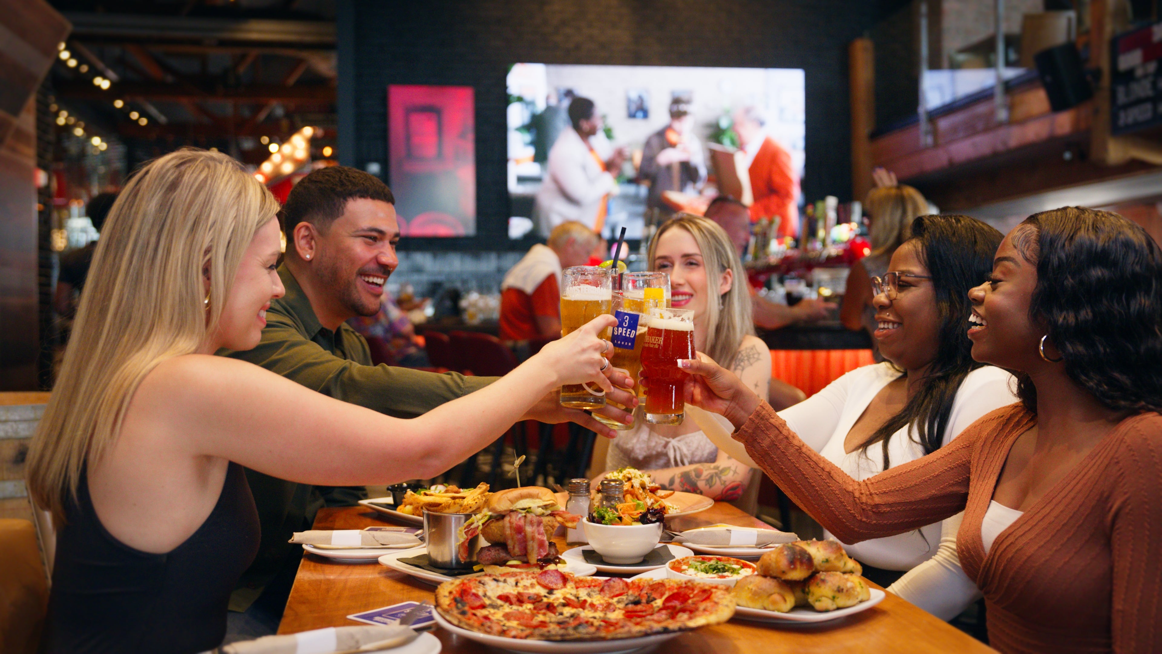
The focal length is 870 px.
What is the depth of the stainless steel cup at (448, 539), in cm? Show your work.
Opposite edges: (425, 540), (481, 540)
Physical span ~ 9.1 cm
Span in the image = 481 - 425 = 56 px
Depth = focal length * physical span / span in the image = 870 * 9.1 / 56 = 141.4 cm
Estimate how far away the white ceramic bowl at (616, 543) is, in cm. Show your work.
Opposite edges: (581, 523), (662, 527)
Physical span ~ 13.2 cm
Span in the image = sqrt((662 - 581)**2 + (527 - 523)**2) = 81 px
Depth = focal length * physical span / span in the image = 870 * 13.2 / 81 = 141.8 cm
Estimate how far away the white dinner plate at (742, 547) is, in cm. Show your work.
Opposite edges: (685, 531), (794, 541)
Physical span ~ 19.1 cm
Span in the image = sqrt((794 - 685)**2 + (541 - 531)**2) = 109 px
Depth = focal length * physical span / span in the image = 870 * 19.1 / 109 = 152.4 cm
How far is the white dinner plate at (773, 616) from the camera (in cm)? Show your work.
Opposite edges: (631, 579), (878, 603)
Physical span ~ 33.4 cm
Span in the image = sqrt((878 - 631)**2 + (603 - 579)**2) = 248 px
Depth = focal length * physical span / span in the image = 870 * 33.4 / 248 = 117.2 cm
